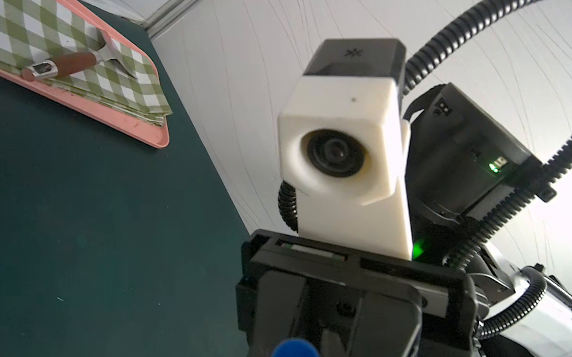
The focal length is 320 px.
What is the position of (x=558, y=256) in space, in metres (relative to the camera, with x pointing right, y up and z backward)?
(0.529, -0.142, -0.613)

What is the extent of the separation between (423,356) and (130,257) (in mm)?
385

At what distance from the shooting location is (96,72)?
50.2 cm

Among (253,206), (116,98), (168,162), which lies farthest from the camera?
(253,206)

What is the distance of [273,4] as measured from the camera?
2.254ft

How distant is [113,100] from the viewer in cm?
51.0

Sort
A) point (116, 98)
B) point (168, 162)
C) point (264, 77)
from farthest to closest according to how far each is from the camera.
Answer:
point (264, 77), point (168, 162), point (116, 98)

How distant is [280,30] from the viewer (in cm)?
69.0

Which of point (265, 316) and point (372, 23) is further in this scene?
point (372, 23)

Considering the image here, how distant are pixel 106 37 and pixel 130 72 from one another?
61 millimetres

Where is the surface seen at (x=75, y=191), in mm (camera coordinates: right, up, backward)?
(-256, -14, -394)

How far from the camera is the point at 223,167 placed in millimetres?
765

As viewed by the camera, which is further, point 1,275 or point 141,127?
point 141,127

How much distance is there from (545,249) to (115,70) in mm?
851

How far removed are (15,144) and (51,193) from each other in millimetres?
61

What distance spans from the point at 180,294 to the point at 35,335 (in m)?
0.19

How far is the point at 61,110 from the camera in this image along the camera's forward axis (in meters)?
0.43

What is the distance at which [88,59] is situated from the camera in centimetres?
46.8

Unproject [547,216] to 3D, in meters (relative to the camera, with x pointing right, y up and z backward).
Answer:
(0.502, -0.068, -0.607)

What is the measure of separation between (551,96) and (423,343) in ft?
2.14

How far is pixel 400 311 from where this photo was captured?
12.8 cm

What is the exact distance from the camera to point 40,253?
0.33 m

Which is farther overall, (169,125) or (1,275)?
(169,125)
